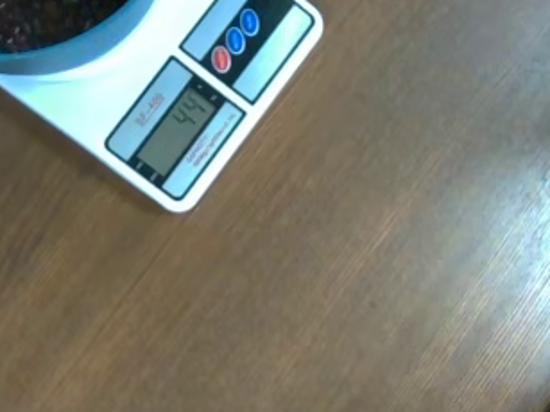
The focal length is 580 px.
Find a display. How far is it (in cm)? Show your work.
Pixel: (192, 111)
Edge pixels: (150, 167), (203, 97)
Size in the image = √((203 - 150)² + (167 - 97)²) = 88 px
Real size ≈ 5.2 cm
Depth = focal length × real size / size in the image = 580 × 5.2 / 88 = 34.3 cm
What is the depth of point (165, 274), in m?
0.355
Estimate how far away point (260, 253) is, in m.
0.358
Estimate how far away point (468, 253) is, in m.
0.364
